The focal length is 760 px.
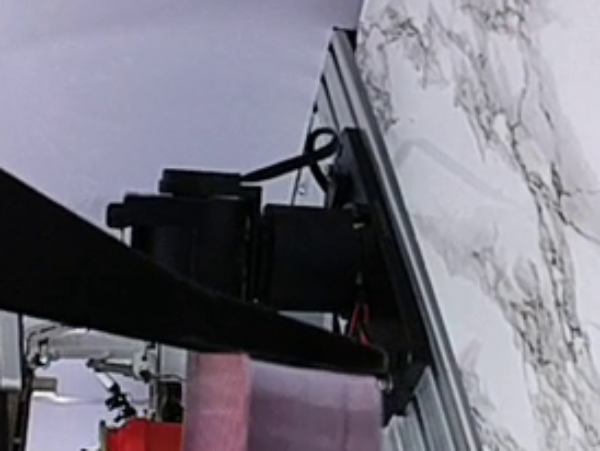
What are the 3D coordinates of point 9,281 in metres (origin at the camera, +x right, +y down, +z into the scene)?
(-0.038, 0.007, 0.093)

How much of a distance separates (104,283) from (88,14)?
52.9 cm

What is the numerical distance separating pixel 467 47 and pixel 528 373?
0.156 m

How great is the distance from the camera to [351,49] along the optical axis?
54.0 centimetres

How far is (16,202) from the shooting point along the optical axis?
0.094 m

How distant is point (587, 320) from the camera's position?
0.228 meters

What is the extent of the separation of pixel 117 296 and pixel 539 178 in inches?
7.97

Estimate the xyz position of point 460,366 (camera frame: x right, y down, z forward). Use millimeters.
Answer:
(70, 61, 319)

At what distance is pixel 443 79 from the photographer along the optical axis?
1.191 feet

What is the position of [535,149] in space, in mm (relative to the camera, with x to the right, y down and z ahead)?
(87, -29, 270)

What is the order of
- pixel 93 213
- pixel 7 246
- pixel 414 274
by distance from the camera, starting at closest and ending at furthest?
1. pixel 7 246
2. pixel 414 274
3. pixel 93 213

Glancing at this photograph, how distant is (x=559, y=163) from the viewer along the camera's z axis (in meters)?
0.253

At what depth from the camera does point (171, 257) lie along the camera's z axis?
1.261 ft

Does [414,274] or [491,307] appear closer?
[491,307]

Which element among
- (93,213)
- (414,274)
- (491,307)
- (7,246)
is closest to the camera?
(7,246)

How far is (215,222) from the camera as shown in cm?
38.8

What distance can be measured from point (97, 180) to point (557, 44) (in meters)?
0.560

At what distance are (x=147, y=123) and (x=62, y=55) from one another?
105 mm

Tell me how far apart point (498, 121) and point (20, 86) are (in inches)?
18.40

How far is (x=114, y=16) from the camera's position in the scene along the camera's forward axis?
581 millimetres

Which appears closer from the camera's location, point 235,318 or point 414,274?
point 235,318

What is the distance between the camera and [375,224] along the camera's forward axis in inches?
16.94
